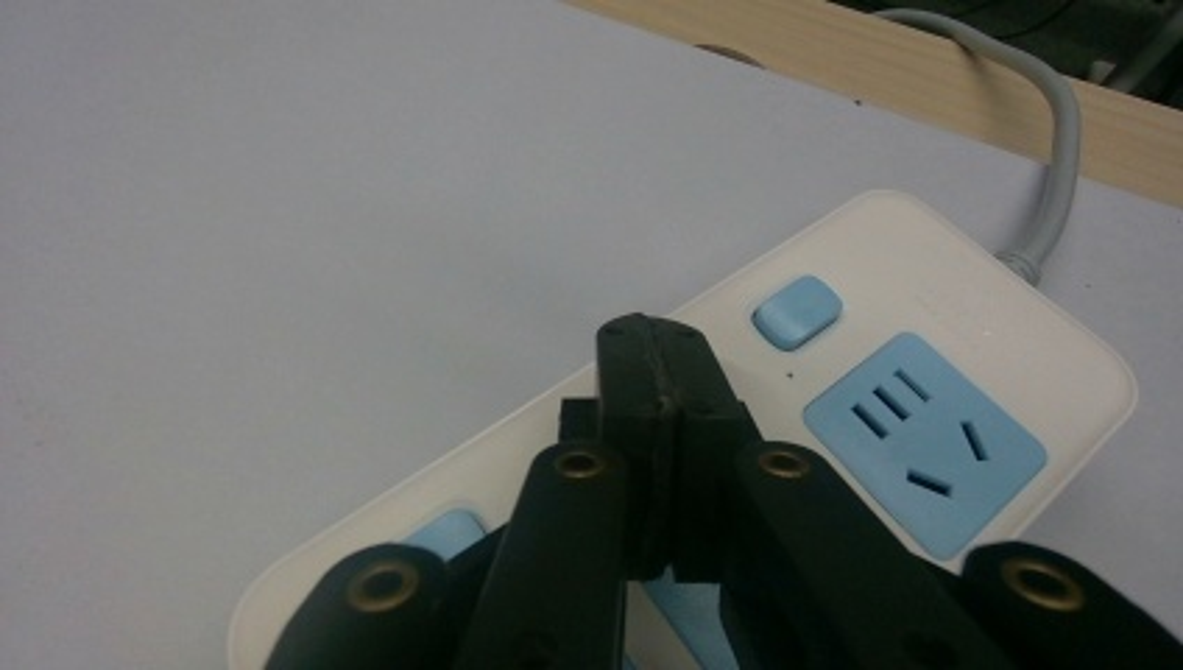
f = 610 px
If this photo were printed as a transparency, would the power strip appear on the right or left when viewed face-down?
left
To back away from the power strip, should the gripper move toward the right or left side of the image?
left
